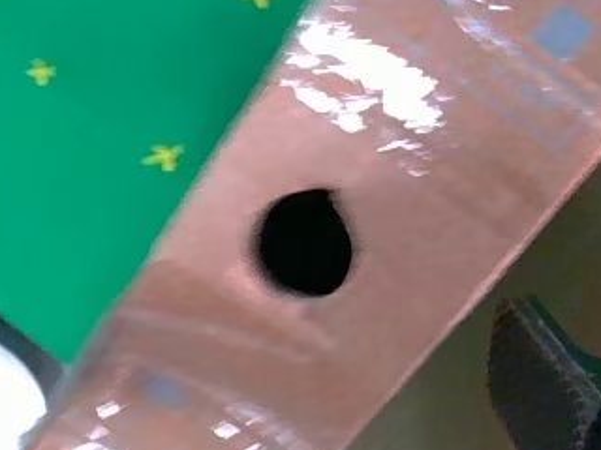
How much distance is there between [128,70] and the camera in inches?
14.52

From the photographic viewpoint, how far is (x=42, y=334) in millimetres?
416

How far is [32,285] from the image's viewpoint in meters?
0.406

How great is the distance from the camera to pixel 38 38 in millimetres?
367

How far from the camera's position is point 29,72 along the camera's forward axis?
1.222ft

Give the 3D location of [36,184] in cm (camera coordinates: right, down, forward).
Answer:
(-12.9, -2.0, 38.9)

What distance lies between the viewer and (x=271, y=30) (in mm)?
358

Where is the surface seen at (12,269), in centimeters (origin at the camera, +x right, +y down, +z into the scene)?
(-14.8, 2.2, 40.5)

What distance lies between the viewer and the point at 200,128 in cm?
37.4

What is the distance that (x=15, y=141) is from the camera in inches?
15.10

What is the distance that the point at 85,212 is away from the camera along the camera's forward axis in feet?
1.286

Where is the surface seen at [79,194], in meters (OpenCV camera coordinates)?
(-0.108, -0.015, 0.390)
